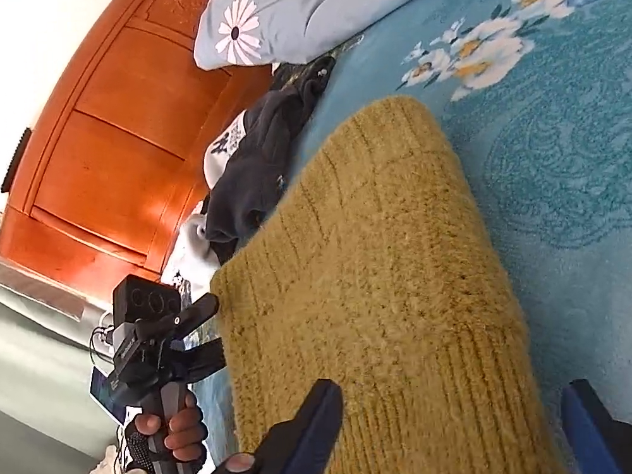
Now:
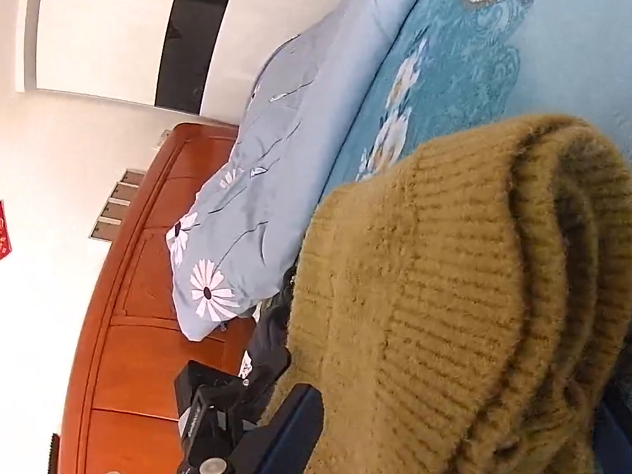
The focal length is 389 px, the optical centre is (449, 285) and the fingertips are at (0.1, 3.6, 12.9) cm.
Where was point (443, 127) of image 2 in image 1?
[540, 139]
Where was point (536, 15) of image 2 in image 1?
out of view
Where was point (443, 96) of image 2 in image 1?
[571, 94]
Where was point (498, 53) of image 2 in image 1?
out of view
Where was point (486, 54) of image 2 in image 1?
out of view
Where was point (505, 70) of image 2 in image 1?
out of view
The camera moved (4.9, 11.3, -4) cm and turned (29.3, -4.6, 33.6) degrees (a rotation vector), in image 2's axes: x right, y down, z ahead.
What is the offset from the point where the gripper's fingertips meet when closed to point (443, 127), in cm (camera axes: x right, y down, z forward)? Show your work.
Same point in image 1: (540, 139)
Lens distortion: small
Without the rotation = (540, 139) rotated by (-29.3, 4.6, -33.6) degrees = (529, 301)
Shift in y = 301 - 127 = 174 px
Pixels from centre = 301 - 285 = 16 px
Depth = (focal length * move down - pixels from centre * move ahead) / shift = (389 * 11.3 - 16 * (-4)) / 174 = (4395.7 - (-64)) / 174 = 4459.7 / 174 = 25.6 cm
Right of the camera ≈ -0.4 cm
Down from the camera ≈ -11.0 cm
From the fingertips = (right, down, depth) - fingertips = (-0.4, -11.0, 25.6) - (0.1, 3.6, 12.9) = (-0.5, -14.6, 12.7) cm
Between the fingers? no
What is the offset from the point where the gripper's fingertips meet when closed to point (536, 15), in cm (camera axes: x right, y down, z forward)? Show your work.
Same point in image 1: out of view, so can't triangulate
Depth by eye ≈ 17.6 cm
Right of the camera ≈ 4.9 cm
Down from the camera ≈ -15.2 cm
From the fingertips = (right, down, depth) - fingertips = (4.9, -15.2, 17.6) - (0.1, 3.6, 12.9) = (4.8, -18.8, 4.7) cm
Between the fingers? no
